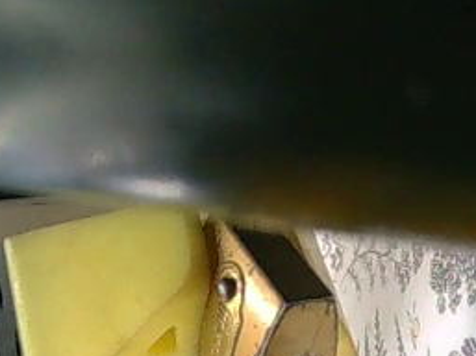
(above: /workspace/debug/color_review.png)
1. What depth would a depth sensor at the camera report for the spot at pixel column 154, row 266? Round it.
4 inches
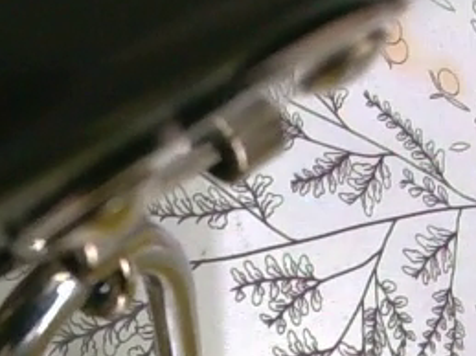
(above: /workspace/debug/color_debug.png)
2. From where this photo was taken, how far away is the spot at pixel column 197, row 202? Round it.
5 inches
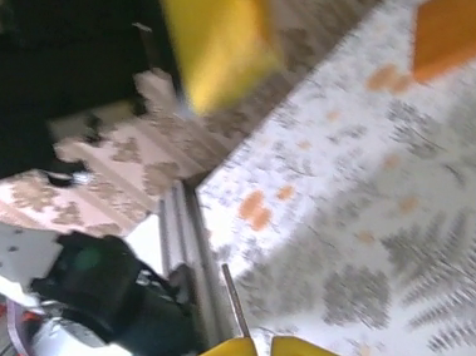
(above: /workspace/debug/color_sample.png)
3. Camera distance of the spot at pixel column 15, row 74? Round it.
7 inches
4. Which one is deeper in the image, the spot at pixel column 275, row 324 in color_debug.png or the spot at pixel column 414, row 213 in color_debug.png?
The spot at pixel column 414, row 213 in color_debug.png
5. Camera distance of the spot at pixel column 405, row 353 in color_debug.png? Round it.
6 inches
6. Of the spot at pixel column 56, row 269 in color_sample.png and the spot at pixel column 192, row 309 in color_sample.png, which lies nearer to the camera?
The spot at pixel column 56, row 269 in color_sample.png
